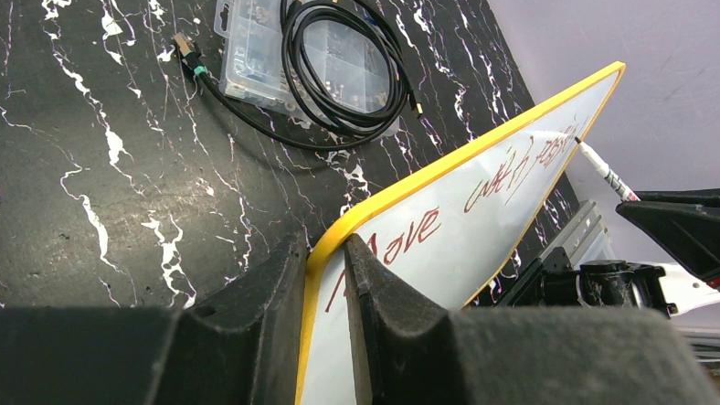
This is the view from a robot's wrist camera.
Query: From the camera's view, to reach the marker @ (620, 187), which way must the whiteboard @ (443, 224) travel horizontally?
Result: right
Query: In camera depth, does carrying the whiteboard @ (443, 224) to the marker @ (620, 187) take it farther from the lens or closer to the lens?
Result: farther
